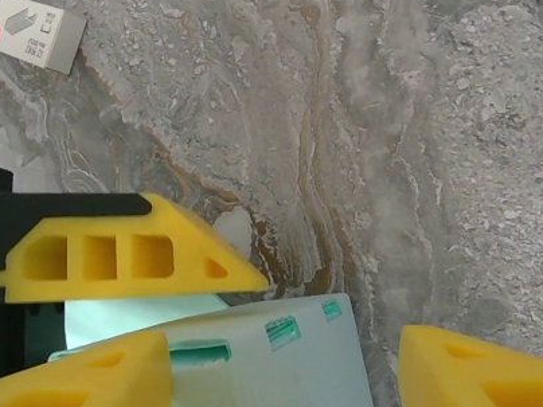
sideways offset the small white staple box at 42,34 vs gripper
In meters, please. 0.117 meters to the left to line up with the small white staple box at 42,34.
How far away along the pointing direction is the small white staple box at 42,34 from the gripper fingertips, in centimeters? 18.9 centimeters in the pointing direction.
